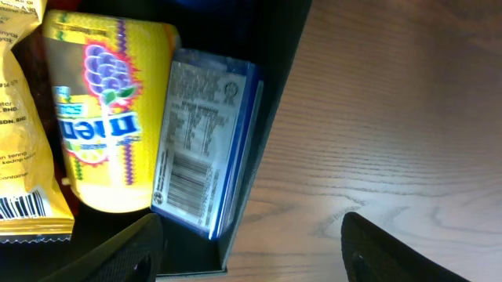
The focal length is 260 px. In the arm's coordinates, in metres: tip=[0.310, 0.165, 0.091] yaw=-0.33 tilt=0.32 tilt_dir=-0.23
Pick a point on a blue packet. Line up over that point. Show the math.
Blue packet: at (212, 159)
Going straight down, the gripper lands at: (233, 200)
Gap right in the picture ≈ -0.008 m
Gap up in the picture ≈ 0.020 m
Picture right, in the arm's axes = (cos(yaw), sin(yaw)) = (cos(-0.33), sin(-0.33)) = (0.946, -0.324)
Picture up, in the arm's axes = (-sin(yaw), cos(yaw)) = (0.324, 0.946)
Move = gap right × picture right + gap up × picture up = -0.008 × (0.946, -0.324) + 0.020 × (0.324, 0.946) = (-0.001, 0.022) m
Target = tip + move = (0.310, 0.165) + (-0.001, 0.022) = (0.309, 0.187) m
Distance to move = √((-0.001)² + 0.022²) = 0.022 m
Lined up before the move (within 0.02 m)? 0.022 ≥ 0.02, so no
